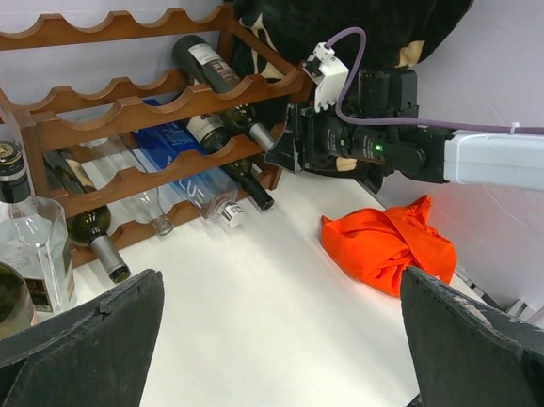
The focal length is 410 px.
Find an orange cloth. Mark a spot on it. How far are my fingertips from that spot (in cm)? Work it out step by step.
Where the fingertips would meet: pixel (280, 277), depth ≈ 14.9 cm
Orange cloth: pixel (377, 242), depth ≈ 70.4 cm
Forward = object depth − fingertip depth = 70.4 − 14.9 = 55.5 cm
Right of the fingertips ≈ 16.1 cm
Down from the fingertips ≈ 0.8 cm
Distance = √(forward² + right² + down²) = √(55.5² + 16.1² + 0.8²) = 57.8 cm
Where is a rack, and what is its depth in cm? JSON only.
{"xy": [45, 133], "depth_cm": 41.2}
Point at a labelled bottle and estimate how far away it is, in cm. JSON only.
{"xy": [87, 225], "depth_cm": 58.0}
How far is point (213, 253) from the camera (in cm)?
67.7
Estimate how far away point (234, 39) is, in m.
0.740
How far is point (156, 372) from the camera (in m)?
0.527
